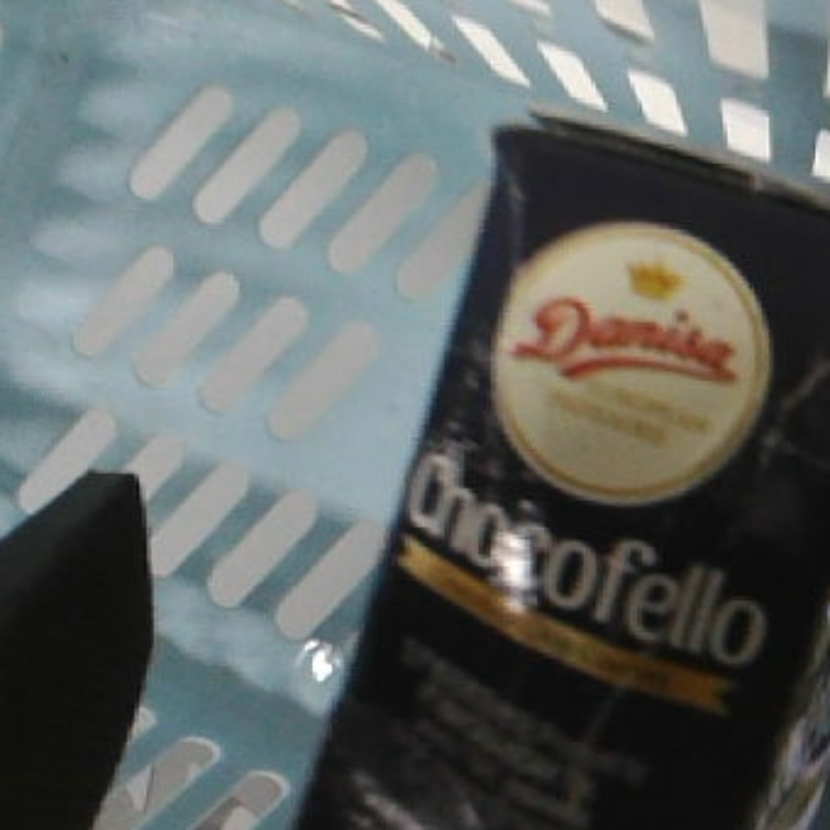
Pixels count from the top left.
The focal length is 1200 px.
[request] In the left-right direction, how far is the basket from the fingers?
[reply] 9.1 cm to the left
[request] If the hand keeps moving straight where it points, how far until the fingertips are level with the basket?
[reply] 20.9 cm
